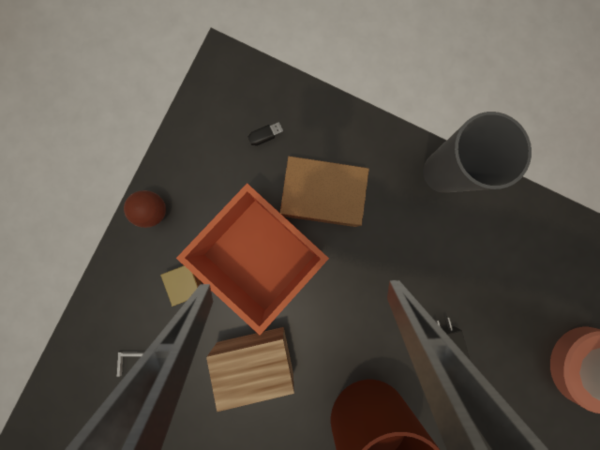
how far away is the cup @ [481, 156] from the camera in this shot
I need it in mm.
Close to 318 millimeters.
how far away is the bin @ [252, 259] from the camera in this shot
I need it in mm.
Close to 332 millimeters.
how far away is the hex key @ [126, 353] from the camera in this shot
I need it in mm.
Close to 320 millimeters.
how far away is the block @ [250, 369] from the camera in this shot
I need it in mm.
Close to 288 millimeters.
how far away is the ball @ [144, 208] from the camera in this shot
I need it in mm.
Close to 296 millimeters.
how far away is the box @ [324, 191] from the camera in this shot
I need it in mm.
Close to 311 millimeters.
